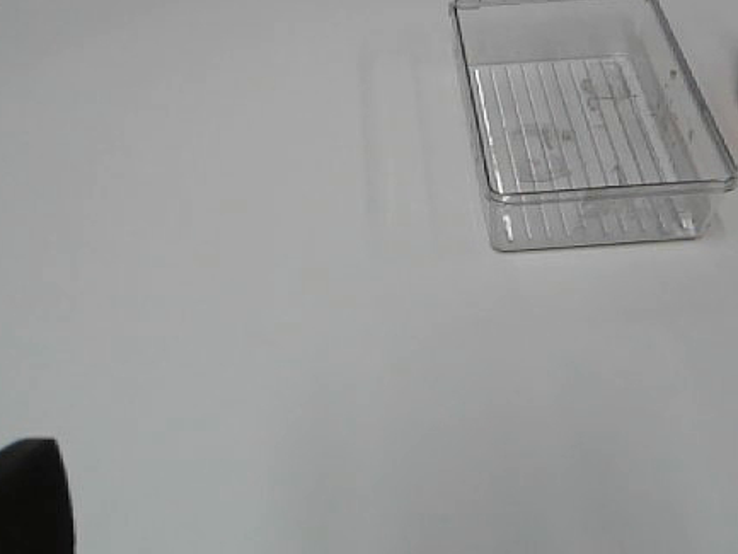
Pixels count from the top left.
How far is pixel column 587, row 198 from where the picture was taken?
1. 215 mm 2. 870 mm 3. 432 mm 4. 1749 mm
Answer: 3
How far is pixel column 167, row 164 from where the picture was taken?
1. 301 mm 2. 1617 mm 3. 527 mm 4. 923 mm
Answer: 3
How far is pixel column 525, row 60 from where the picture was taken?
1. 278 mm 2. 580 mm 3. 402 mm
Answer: 2
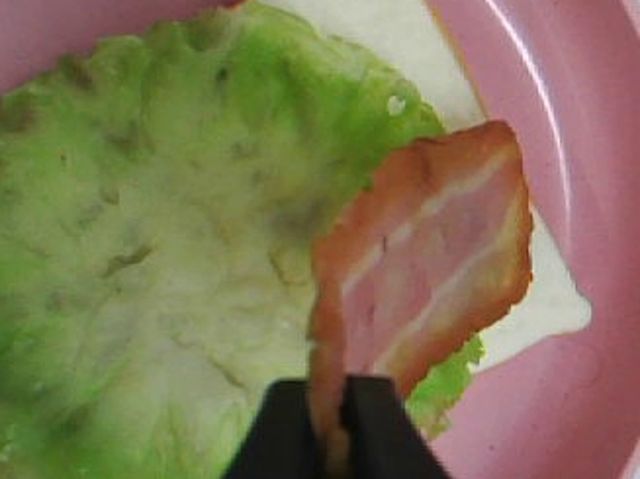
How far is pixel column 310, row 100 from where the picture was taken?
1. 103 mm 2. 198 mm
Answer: 2
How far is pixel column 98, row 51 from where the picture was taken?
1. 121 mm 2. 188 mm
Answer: 2
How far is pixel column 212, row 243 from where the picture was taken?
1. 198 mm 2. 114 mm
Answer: 1
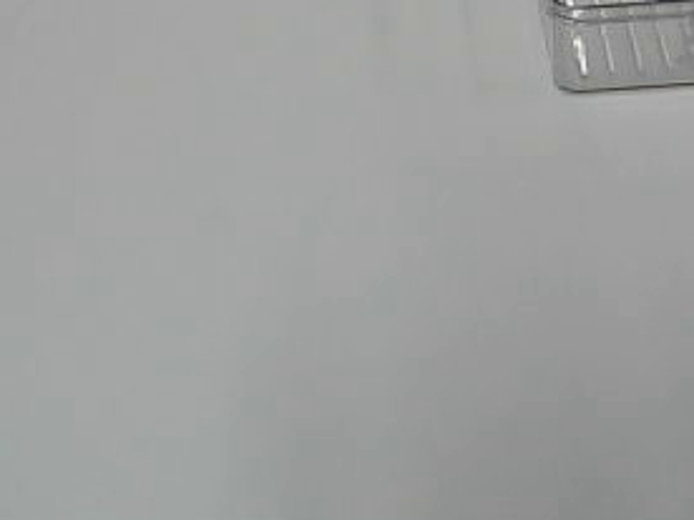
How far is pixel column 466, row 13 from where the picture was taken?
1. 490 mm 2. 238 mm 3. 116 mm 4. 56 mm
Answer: 1
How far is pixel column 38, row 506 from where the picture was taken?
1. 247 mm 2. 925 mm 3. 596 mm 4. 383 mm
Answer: 4
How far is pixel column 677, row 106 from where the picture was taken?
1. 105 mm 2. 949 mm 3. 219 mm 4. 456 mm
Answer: 4
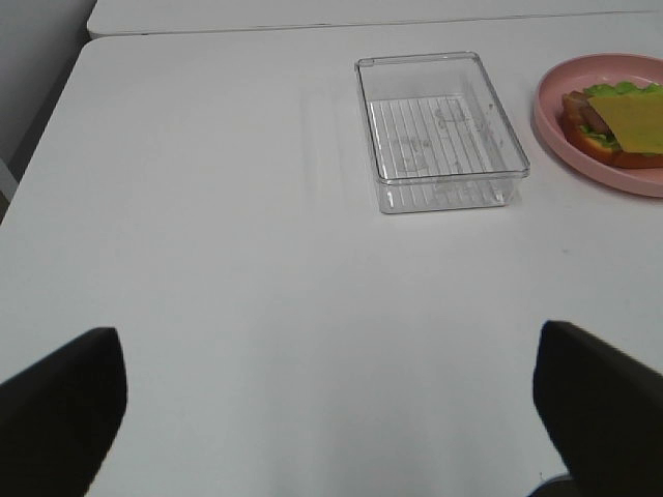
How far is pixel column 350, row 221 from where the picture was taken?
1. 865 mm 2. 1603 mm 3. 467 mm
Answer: 3
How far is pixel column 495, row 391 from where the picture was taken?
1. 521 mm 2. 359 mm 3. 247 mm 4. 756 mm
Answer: 2
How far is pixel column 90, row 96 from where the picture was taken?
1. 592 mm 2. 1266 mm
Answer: 1
